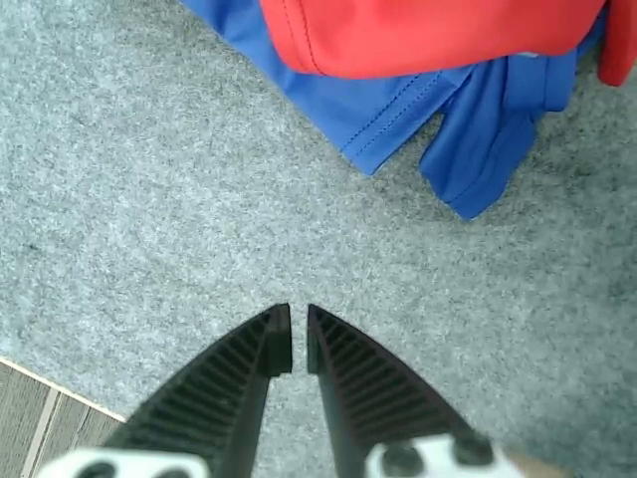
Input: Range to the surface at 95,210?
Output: Estimated at 259 mm.
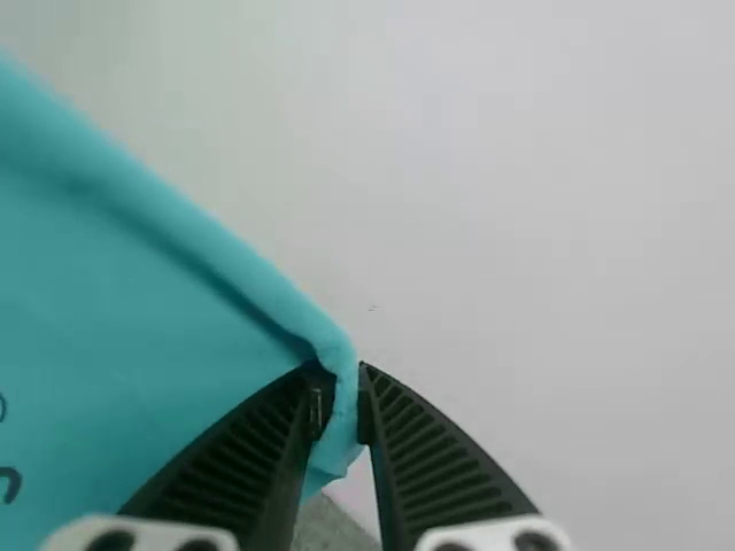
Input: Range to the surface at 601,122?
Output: Estimated at 330 mm.
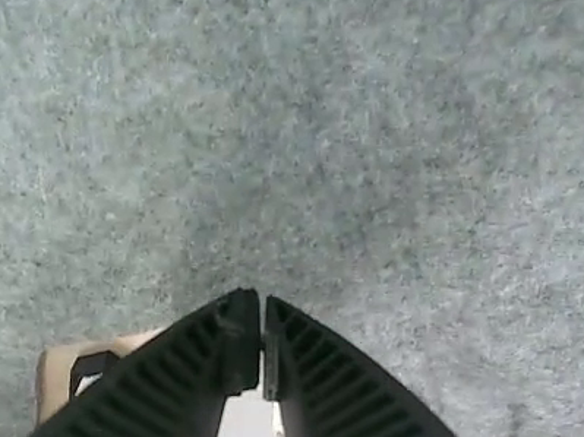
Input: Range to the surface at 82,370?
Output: Estimated at 241 mm.
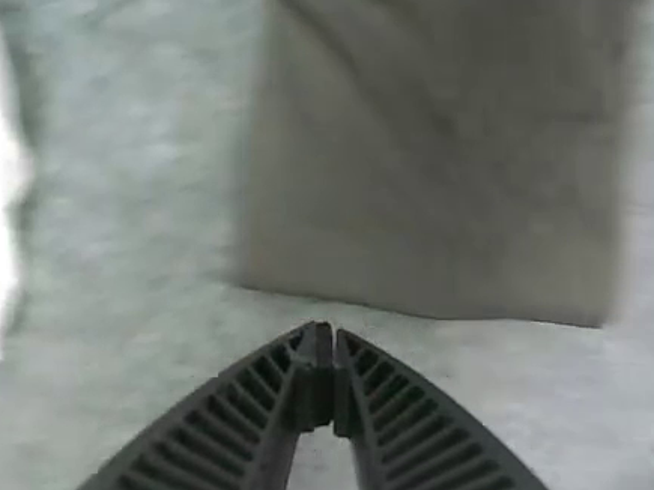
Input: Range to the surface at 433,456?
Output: Estimated at 97 mm.
